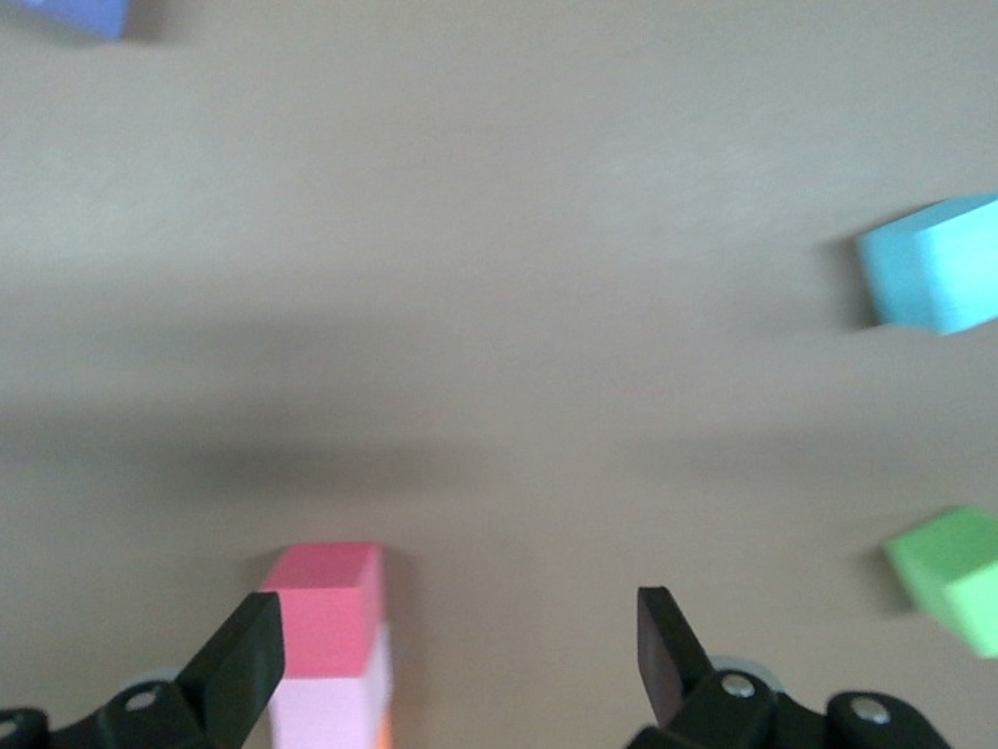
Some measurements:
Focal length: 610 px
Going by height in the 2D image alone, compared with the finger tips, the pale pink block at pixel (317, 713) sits lower.
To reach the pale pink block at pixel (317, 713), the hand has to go left.
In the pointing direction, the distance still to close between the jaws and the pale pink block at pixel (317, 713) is 0.183m.
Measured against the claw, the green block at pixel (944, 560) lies right.
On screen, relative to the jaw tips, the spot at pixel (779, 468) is higher.
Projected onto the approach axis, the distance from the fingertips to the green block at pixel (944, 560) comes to 0.204m.
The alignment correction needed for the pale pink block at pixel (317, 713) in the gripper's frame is 0.100m to the left and 0.167m down.
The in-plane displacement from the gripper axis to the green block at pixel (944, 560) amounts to 0.292m to the right and 0.081m down.
